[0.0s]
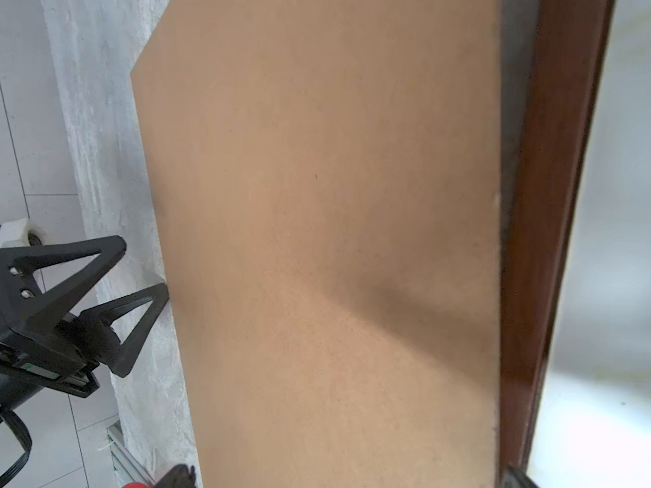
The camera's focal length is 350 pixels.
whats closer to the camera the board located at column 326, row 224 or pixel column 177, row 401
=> board located at column 326, row 224
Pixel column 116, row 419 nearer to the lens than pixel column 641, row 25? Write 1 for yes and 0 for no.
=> 0
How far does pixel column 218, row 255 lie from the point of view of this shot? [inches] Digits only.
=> 9.2
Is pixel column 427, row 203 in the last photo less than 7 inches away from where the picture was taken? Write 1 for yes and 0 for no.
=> 1
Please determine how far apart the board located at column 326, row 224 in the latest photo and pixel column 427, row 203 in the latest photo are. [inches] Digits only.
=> 1.8
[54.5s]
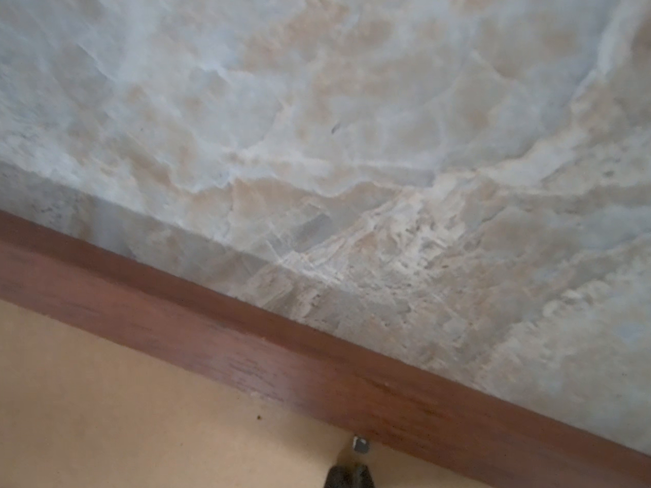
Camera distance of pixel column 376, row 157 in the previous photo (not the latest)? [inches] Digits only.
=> 4.9
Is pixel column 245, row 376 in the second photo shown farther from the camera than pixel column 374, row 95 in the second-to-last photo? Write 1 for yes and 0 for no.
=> 0
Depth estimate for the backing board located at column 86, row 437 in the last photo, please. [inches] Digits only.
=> 4.2
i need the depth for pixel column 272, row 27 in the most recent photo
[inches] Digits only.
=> 3.5
